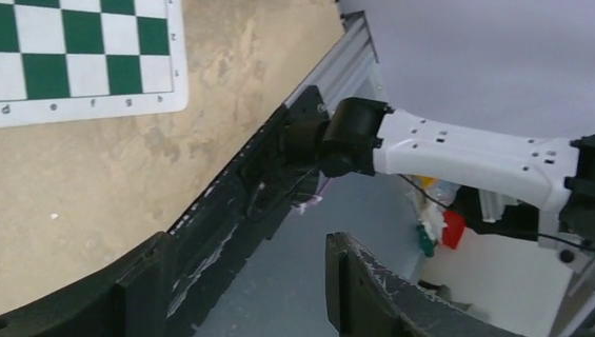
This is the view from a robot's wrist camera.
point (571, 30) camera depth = 61cm.
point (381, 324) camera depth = 8cm.
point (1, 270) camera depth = 35cm.
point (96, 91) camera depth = 40cm.
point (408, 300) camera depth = 9cm.
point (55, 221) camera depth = 38cm.
